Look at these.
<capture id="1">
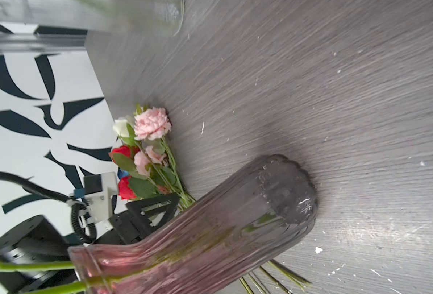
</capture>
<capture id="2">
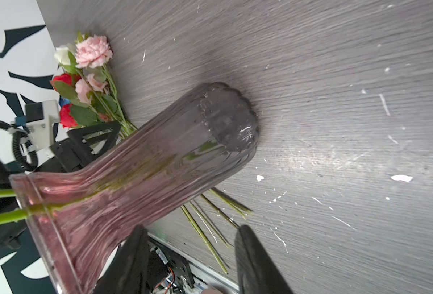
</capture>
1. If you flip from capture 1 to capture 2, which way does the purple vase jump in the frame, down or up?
Up
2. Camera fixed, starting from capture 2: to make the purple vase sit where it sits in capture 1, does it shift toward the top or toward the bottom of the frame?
Toward the bottom
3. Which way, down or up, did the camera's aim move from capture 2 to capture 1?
Up
